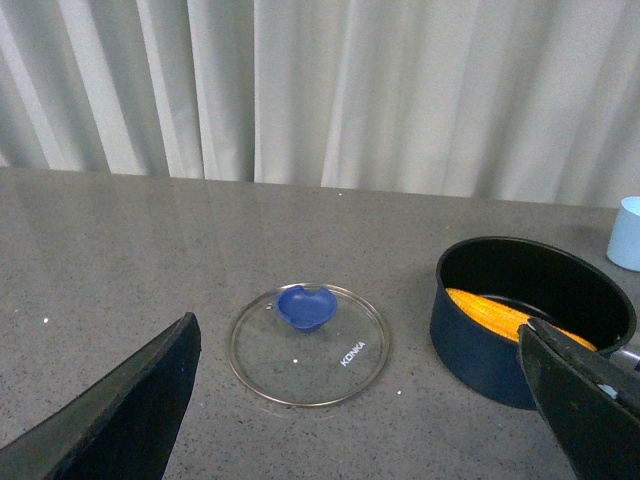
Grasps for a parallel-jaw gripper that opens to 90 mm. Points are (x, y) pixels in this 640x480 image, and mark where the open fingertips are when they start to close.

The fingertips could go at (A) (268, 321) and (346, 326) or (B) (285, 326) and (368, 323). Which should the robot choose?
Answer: A

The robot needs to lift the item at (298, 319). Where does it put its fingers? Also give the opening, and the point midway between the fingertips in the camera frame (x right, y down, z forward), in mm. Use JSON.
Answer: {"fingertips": [[266, 328], [347, 326]], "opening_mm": 83, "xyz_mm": [-13, 84, 412]}

